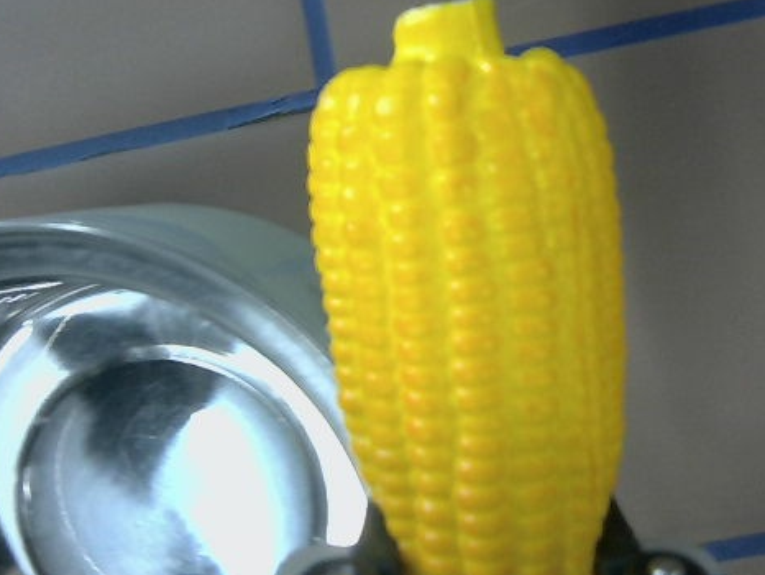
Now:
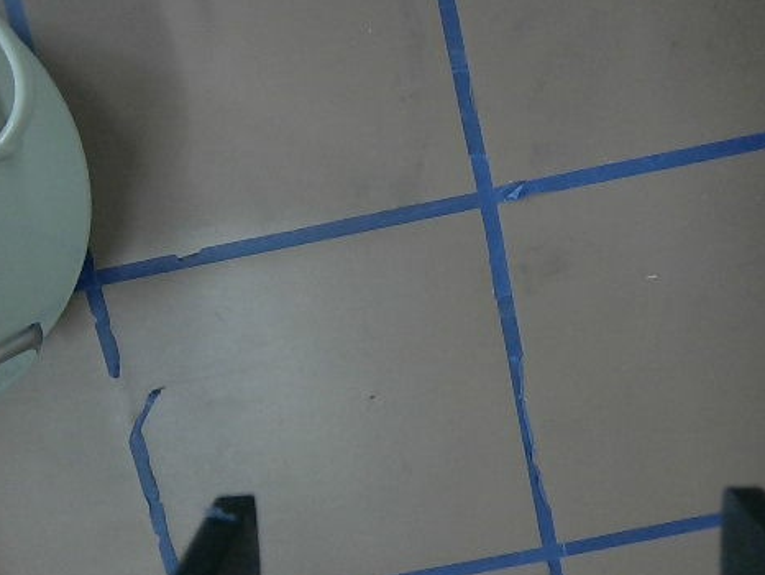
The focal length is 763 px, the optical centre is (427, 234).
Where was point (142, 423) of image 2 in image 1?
out of view
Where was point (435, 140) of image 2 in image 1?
out of view
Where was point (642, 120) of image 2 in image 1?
out of view
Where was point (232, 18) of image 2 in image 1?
[635, 275]
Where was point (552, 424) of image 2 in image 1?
out of view
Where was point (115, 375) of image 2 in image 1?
out of view
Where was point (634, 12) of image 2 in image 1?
out of view
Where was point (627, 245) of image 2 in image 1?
out of view
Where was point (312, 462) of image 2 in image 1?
out of view
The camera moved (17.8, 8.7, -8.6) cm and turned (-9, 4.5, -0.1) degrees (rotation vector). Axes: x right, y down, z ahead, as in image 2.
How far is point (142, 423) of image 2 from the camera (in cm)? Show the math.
Match in image 1: out of view, so can't triangulate
Estimated depth ≈ 47.9 cm
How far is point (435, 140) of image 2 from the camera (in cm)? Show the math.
Match in image 1: out of view, so can't triangulate
Estimated depth ≈ 44.9 cm
